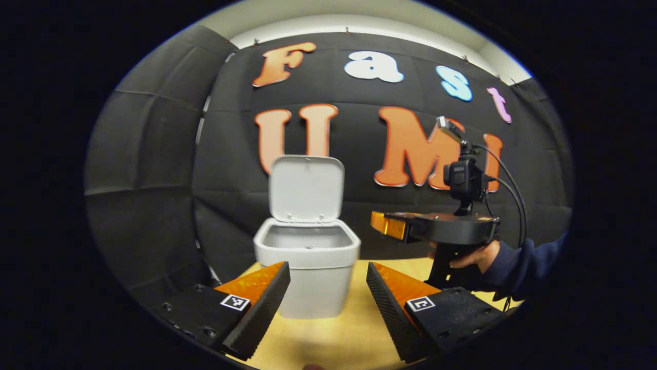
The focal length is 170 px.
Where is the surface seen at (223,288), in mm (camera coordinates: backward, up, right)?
(-75, -78, -72)

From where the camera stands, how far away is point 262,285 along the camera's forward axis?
0.093m

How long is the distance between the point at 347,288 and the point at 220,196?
664 mm

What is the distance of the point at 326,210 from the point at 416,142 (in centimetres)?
43.1

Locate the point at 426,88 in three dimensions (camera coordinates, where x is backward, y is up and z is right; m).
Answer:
(-0.485, 0.487, 0.426)

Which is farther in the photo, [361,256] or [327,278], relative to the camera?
[361,256]

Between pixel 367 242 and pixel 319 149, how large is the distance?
46.7 centimetres

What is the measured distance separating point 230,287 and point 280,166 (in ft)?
1.323

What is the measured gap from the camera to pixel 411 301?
0.210ft

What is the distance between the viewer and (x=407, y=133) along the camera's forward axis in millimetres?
530

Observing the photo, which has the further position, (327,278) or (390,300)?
(327,278)

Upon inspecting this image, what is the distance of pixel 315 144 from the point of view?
0.597 metres

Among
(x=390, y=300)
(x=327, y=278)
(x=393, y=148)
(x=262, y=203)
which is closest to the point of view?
(x=390, y=300)

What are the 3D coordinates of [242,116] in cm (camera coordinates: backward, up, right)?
(-62.6, 37.5, -40.1)

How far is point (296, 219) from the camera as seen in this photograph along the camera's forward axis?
49.4 cm

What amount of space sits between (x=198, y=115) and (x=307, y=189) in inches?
27.55

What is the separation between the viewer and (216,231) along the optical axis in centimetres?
65.0

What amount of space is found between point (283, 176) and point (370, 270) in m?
0.390

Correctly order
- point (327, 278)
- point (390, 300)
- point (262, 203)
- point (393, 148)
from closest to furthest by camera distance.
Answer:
point (390, 300) < point (327, 278) < point (393, 148) < point (262, 203)

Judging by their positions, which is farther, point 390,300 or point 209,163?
point 209,163

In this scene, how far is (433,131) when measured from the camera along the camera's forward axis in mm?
507

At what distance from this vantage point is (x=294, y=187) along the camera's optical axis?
47.2 cm

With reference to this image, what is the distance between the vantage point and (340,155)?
1.952ft
